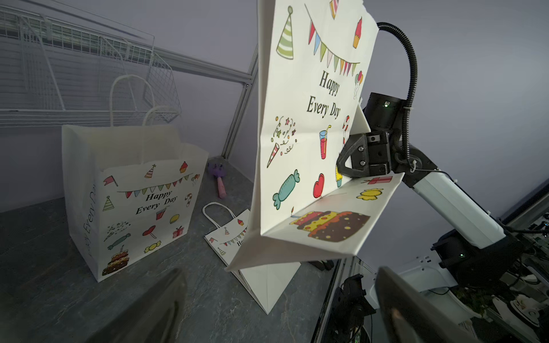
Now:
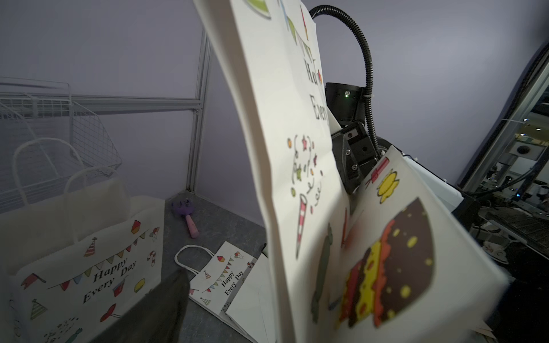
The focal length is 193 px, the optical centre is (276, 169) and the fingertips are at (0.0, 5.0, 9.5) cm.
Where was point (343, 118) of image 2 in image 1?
[381, 125]
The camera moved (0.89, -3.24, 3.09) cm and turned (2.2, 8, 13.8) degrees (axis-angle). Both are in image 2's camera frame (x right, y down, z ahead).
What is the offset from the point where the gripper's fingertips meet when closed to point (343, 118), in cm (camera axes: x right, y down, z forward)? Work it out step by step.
Match in image 1: (381, 125)
Lens distortion: small
Corrected for the turn = (381, 125) rotated by (-2.2, -8, -13.8) degrees = (336, 116)
Parallax in x = 336 - 343 = -7 px, too small to triangulate
Depth by eye: about 28.8 cm
Right of the camera: about 10.0 cm
Down from the camera: about -7.0 cm
From the fingertips = (right, down, depth) - fingertips = (10.0, -7.0, 28.8) - (0.0, 5.0, 9.5) = (10.0, -12.0, 19.3) cm
Between the fingers? no
